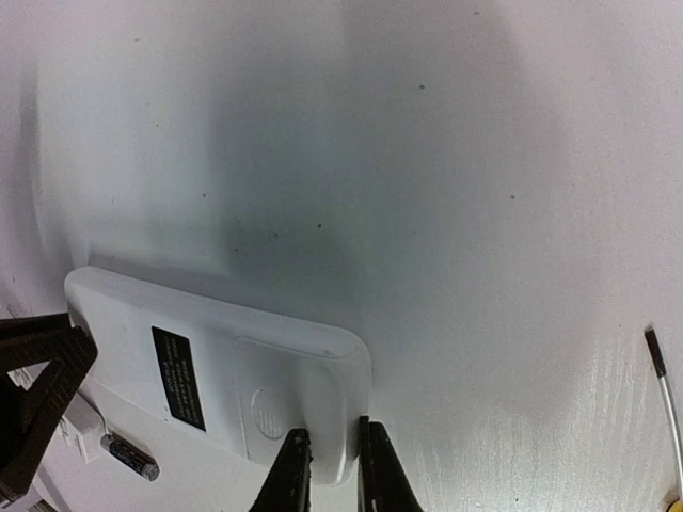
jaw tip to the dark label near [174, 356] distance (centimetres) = 5.4
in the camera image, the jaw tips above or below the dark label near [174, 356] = below
